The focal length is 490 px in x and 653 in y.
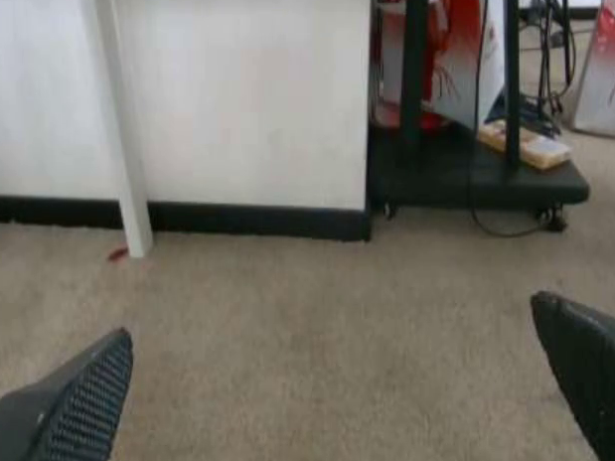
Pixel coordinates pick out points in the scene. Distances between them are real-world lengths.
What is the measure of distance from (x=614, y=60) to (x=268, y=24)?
96.0 centimetres

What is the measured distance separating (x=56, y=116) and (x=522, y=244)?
900mm

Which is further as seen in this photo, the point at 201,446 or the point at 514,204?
the point at 514,204

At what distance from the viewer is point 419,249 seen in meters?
0.91

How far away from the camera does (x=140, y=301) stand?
2.612 ft

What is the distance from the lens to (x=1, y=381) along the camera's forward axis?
0.66m

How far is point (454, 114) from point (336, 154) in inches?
13.38

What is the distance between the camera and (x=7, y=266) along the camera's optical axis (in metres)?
0.89

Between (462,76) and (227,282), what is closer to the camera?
(227,282)

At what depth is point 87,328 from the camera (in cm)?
74.8

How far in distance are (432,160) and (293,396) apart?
21.74 inches

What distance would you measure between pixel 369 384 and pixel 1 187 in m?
0.82

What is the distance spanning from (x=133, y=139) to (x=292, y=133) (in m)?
0.29

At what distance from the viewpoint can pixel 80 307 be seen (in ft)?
2.59

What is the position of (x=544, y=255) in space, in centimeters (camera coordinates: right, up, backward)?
(43.2, -3.7, -89.2)

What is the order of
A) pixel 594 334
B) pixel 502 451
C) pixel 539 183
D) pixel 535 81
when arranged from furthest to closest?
pixel 535 81 → pixel 539 183 → pixel 502 451 → pixel 594 334

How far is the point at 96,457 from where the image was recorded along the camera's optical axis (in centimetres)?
9.4

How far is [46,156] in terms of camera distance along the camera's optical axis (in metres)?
0.95

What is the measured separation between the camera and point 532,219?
1.00 m

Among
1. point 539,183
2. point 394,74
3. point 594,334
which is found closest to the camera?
point 594,334

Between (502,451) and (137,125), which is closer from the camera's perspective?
(502,451)

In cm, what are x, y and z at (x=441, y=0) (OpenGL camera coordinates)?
(25.7, 32.4, -96.1)

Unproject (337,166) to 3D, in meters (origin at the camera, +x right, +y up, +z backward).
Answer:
(0.057, 0.084, -0.899)
